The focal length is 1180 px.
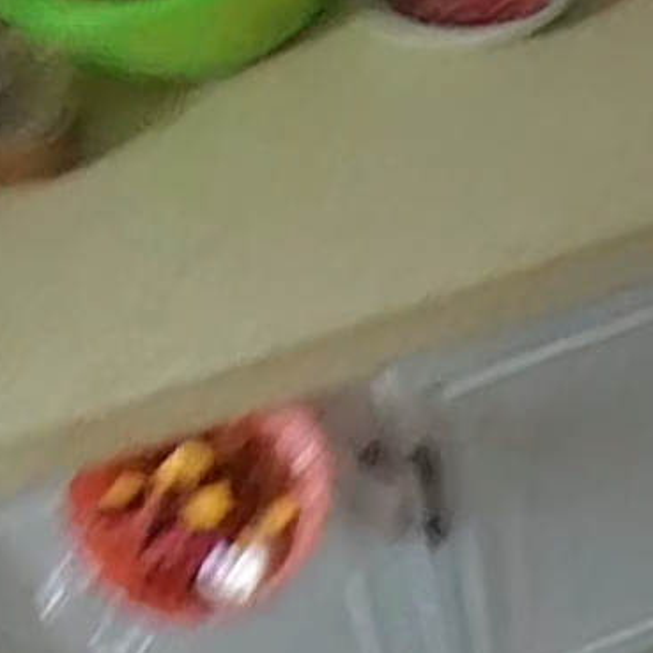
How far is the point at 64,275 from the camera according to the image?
0.91 metres

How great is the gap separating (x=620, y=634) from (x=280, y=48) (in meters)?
0.79

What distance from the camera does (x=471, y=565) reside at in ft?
3.98

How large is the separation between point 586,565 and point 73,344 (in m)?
0.65

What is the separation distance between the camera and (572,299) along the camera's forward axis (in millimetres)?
869

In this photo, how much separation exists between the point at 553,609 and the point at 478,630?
0.289 feet

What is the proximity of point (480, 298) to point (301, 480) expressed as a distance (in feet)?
0.58

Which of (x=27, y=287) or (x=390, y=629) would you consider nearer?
(x=27, y=287)

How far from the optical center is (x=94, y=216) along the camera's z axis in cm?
92.0

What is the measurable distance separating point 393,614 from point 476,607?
0.378 ft

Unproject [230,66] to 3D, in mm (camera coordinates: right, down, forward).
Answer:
(-77, -210, 944)

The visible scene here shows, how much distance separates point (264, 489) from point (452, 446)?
0.17 metres

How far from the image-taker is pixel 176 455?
2.776 ft

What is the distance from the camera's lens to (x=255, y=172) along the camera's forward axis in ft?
3.00

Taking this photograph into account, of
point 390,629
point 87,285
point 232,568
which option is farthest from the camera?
point 390,629

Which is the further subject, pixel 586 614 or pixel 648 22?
pixel 586 614

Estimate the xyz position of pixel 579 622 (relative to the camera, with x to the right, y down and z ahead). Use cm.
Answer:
(27.8, 32.5, 132.5)

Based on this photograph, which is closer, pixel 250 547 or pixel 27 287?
pixel 250 547

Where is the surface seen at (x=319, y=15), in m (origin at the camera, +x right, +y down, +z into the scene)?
(-0.006, -0.247, 0.930)

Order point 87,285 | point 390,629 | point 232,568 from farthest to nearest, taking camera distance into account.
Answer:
point 390,629
point 87,285
point 232,568

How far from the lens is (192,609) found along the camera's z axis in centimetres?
81.5

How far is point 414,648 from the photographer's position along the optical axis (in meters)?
1.25

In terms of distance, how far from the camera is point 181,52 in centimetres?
94.1
